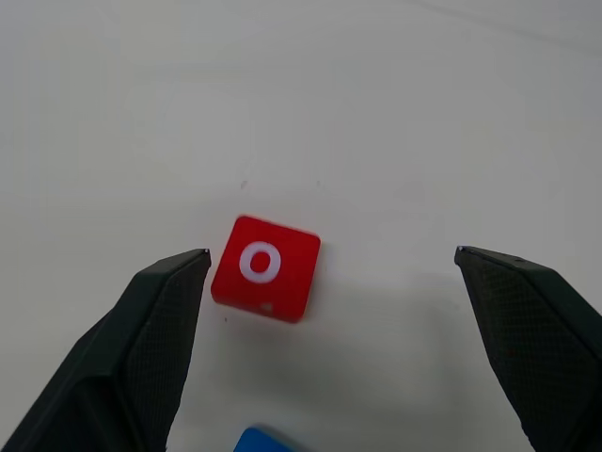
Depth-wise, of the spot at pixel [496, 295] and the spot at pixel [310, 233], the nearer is the spot at pixel [496, 295].
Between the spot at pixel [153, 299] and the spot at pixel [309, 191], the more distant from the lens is the spot at pixel [309, 191].
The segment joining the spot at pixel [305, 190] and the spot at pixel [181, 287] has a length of 3.3 inches.
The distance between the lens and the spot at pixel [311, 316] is 5.2 inches.
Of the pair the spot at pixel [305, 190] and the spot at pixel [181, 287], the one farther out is the spot at pixel [305, 190].
